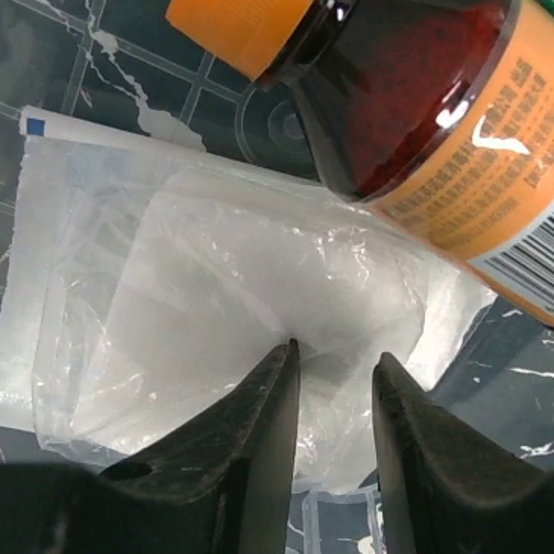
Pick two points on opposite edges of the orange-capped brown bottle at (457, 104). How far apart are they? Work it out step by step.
Real size ≈ 3.9 cm
Opposite edges: (362, 204), (545, 13)
Apparent size = √((545 - 362)² + (204 - 13)²) = 265 px
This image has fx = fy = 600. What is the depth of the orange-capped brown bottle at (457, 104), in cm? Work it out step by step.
Depth = focal length · real size / apparent size = 600 · 3.9 / 265 = 8.8 cm
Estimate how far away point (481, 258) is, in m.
0.103
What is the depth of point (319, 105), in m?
0.092
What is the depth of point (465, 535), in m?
0.046
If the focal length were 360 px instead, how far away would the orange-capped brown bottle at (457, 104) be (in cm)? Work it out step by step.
Depth = focal length · real size / apparent size = 360 · 3.9 / 265 = 5.3 cm
